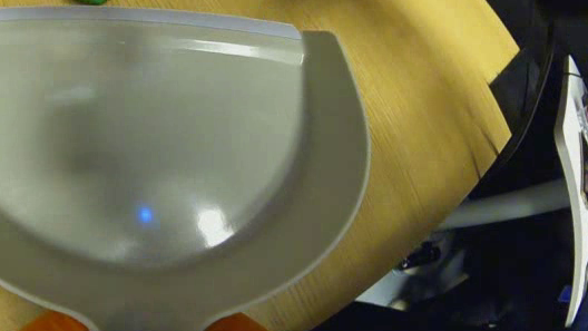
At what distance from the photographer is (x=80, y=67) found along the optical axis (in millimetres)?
120

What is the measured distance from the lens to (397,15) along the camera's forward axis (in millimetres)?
324

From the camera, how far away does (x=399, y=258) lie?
0.852ft

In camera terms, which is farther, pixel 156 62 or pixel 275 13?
pixel 275 13

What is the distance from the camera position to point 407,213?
0.889 feet

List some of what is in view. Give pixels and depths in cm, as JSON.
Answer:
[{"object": "table", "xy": [409, 65], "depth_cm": 31.0}]

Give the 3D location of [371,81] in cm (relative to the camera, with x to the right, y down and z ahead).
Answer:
(6.7, -7.3, 28.0)

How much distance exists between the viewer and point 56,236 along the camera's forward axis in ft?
0.360

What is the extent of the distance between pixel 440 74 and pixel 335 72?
0.225 meters

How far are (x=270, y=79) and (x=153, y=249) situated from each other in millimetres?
96

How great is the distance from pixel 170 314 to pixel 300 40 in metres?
0.143

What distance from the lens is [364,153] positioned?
0.142 meters

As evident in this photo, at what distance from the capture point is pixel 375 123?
0.272 metres

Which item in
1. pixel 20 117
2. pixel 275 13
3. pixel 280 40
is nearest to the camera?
pixel 20 117

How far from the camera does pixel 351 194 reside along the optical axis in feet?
0.450

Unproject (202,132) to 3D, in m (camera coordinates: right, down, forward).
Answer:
(-0.037, -0.015, 0.141)

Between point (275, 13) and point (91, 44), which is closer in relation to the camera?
point (91, 44)
